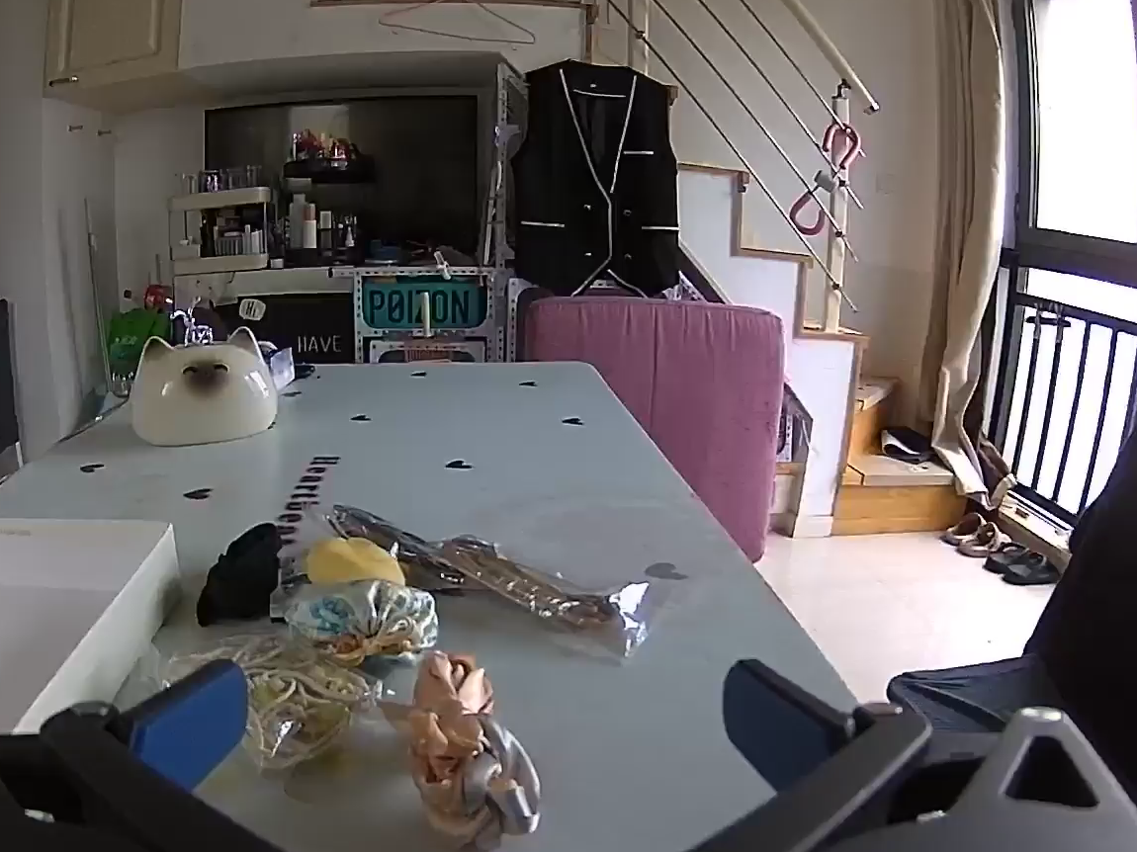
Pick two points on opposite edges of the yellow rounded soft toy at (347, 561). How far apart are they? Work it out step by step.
Physical size ~ 5.6 cm
Opposite edges: (306, 561), (397, 562)
Apparent size = sqrt((397 - 306)**2 + (562 - 561)**2) = 91 px
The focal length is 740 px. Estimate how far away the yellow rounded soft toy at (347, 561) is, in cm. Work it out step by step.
Depth = focal length * physical size / apparent size = 740 * 5.6 / 91 = 45.5 cm
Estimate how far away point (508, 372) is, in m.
1.146
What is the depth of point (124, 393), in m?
2.259
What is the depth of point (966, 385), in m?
2.413
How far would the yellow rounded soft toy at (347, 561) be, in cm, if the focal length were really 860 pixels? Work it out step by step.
Depth = focal length * physical size / apparent size = 860 * 5.6 / 91 = 52.9 cm
